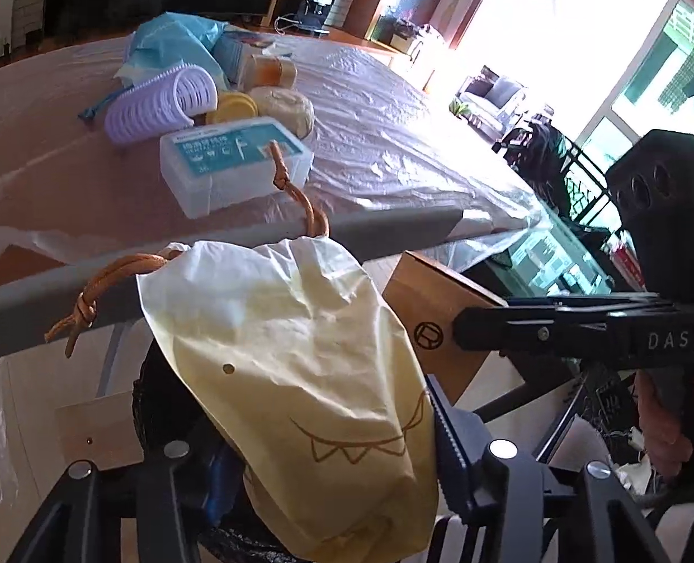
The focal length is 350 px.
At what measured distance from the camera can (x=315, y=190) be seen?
0.190 meters

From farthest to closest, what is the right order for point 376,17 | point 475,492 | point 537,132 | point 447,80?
point 447,80 > point 376,17 > point 537,132 > point 475,492

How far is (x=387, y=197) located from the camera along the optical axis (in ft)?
0.697

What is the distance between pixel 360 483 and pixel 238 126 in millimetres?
170

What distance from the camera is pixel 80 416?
0.328m

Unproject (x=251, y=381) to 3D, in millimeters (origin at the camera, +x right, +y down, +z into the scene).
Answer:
(-21, 21, 70)

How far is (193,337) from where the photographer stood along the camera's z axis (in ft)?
0.237

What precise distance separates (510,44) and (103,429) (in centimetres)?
371.3

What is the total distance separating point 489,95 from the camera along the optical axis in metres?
2.822

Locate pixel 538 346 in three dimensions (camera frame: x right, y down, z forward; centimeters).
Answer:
(6.7, 2.2, 10.6)

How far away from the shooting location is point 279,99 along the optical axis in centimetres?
19.6

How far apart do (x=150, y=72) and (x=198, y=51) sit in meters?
0.043

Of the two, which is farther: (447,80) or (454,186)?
(447,80)

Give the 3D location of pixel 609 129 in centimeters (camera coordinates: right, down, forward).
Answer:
(173.1, -103.2, 160.9)

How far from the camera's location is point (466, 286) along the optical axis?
15.1 centimetres

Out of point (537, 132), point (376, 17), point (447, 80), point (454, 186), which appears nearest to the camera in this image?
point (454, 186)

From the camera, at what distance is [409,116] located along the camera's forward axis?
33.0cm

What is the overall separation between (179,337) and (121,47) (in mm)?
416

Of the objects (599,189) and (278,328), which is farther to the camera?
(599,189)

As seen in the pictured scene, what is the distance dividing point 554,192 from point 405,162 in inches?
73.41

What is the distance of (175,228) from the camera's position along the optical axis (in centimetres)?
14.1

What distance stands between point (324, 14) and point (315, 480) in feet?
7.339

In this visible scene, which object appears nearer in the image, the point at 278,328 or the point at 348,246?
the point at 278,328
